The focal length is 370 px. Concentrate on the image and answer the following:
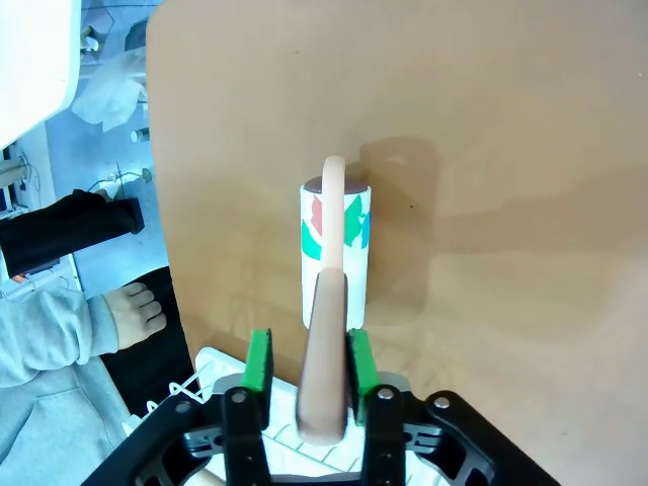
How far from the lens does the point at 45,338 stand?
1.350 ft

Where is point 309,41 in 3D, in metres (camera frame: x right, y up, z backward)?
(-0.010, 0.141, -0.222)

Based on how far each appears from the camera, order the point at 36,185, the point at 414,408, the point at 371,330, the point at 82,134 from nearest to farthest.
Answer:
the point at 414,408
the point at 371,330
the point at 82,134
the point at 36,185

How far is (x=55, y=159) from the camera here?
2122 millimetres

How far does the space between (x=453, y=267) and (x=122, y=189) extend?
5.781 feet

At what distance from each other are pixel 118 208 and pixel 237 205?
1.494 meters

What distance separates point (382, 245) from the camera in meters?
0.250

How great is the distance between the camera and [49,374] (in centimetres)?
42.9

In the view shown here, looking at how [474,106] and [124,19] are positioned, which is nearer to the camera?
[474,106]

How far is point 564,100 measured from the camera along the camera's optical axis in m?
0.157

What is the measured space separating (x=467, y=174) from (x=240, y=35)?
196 mm

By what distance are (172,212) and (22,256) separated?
131.3 centimetres

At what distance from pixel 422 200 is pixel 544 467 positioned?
0.795ft

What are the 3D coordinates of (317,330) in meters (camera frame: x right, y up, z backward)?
(-0.003, -0.031, -0.141)

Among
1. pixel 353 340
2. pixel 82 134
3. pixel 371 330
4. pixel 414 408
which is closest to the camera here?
pixel 414 408

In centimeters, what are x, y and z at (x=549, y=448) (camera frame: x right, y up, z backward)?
(17.6, -15.6, -22.1)

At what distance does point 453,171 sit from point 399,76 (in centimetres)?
6.6

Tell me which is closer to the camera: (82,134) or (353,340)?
(353,340)

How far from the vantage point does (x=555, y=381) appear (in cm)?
20.7

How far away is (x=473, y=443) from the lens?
0.083m

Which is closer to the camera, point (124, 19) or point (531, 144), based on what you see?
point (531, 144)

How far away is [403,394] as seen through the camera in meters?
0.111

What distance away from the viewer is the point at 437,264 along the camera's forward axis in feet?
0.757
